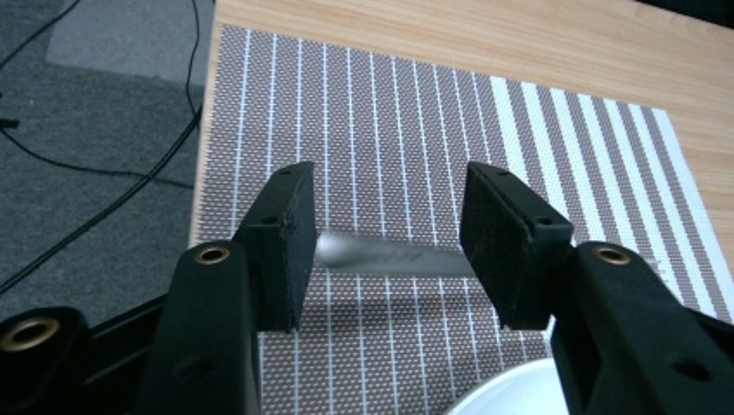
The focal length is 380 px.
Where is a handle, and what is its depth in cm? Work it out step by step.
Pixel: (390, 256)
Endpoints: (392, 275), (397, 243)
Size in pixels = sqrt((397 - 392)**2 + (275 - 243)**2) = 32 px
True size ~ 1.5 cm
Depth = focal length * true size / size in pixels = 380 * 1.5 / 32 = 17.8 cm
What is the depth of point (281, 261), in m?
0.08
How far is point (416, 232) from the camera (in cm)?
17.8
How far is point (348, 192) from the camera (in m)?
0.17
